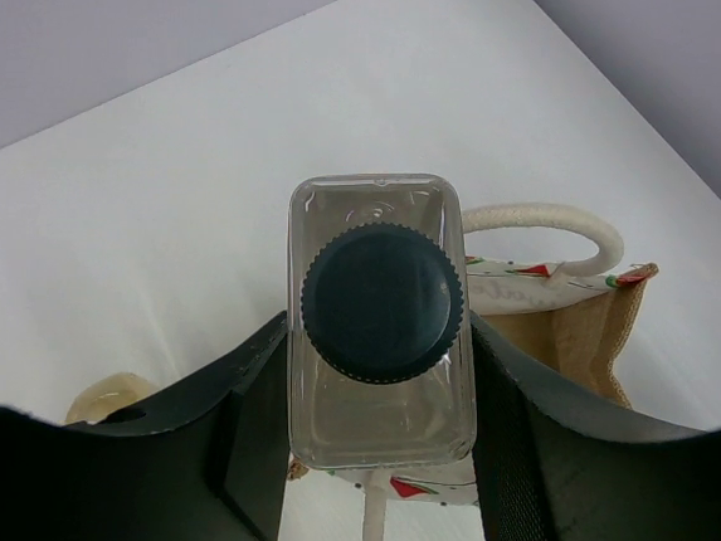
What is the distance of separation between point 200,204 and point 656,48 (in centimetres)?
48.3

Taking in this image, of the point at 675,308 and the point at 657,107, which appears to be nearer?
the point at 675,308

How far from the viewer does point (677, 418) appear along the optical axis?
40.9 cm

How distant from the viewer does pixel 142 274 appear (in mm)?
448

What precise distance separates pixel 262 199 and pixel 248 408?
395mm

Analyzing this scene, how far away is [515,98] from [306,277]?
476 millimetres

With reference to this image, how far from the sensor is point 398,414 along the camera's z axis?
0.11m

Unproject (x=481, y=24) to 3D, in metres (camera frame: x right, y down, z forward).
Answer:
(0.137, -0.279, 0.545)

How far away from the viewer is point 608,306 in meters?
0.31

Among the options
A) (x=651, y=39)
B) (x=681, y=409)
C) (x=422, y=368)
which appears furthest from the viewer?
(x=651, y=39)

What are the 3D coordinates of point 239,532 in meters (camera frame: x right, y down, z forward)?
(-0.022, 0.049, 0.092)

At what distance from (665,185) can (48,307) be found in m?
0.60

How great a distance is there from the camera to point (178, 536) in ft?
0.23

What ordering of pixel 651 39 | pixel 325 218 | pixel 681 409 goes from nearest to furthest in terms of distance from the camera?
pixel 325 218, pixel 681 409, pixel 651 39

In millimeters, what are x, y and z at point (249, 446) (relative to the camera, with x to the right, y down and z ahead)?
(-22, 34, 98)

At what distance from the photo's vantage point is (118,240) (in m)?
0.46

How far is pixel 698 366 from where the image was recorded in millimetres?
423

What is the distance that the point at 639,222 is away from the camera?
468mm

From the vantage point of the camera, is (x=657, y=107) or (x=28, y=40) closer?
(x=28, y=40)

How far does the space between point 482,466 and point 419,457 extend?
0.060 ft

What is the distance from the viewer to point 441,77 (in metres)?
0.52

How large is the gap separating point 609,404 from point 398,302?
0.04 metres

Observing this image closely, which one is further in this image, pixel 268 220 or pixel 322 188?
pixel 268 220
